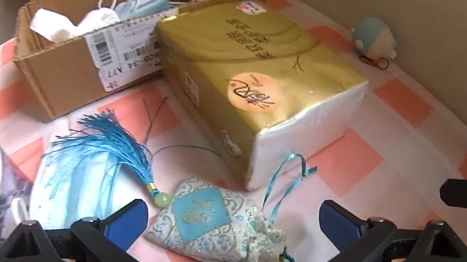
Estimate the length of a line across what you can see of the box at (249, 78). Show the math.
Physical size ≈ 10.3 cm
Endpoints: (194, 118), (311, 35)
Size in pixels = sqrt((311 - 194)^2 + (118 - 35)^2) = 143 px
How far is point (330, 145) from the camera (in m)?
0.203
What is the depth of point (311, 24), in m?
0.317
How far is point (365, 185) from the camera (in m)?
0.181
